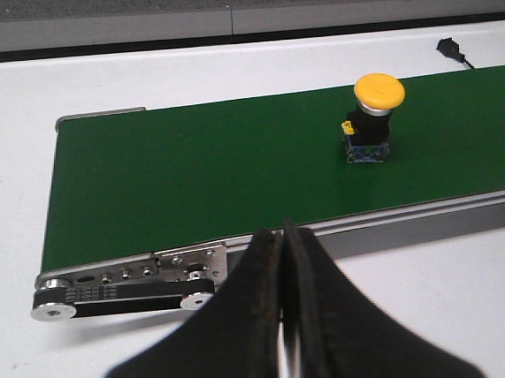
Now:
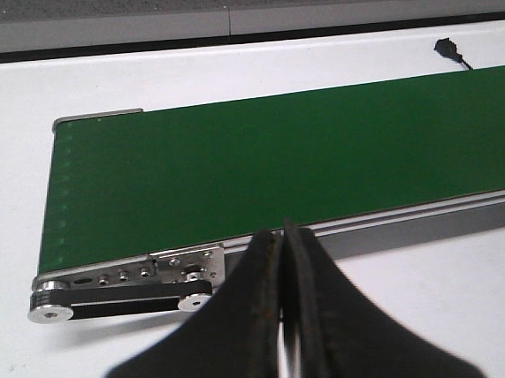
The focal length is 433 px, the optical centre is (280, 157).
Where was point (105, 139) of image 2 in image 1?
[108, 138]
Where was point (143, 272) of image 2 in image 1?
[146, 270]
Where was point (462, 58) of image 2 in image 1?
[464, 58]
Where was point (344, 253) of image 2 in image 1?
[343, 252]
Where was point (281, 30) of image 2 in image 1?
[283, 29]
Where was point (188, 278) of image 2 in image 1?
[191, 277]
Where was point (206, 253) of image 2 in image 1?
[209, 251]
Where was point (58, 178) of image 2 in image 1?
[61, 177]
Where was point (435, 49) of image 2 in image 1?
[437, 48]
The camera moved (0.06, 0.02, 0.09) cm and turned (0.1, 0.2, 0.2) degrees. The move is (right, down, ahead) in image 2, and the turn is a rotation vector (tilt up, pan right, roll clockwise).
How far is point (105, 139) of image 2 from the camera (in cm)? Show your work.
Match in image 1: (108, 138)
Lens distortion: small
Corrected for the turn = (108, 138) rotated by (-0.1, -0.2, -0.2) degrees = (106, 139)
Disparity in x = 106 - 105 = 1 px, too small to triangulate
Estimated depth: about 38.2 cm
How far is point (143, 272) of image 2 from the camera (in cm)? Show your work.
Match in image 1: (146, 270)
Lens distortion: small
Corrected for the turn = (146, 270) rotated by (-0.1, -0.2, -0.2) degrees = (145, 271)
Disparity in x = 145 - 143 = 2 px, too small to triangulate
Estimated depth: about 31.5 cm
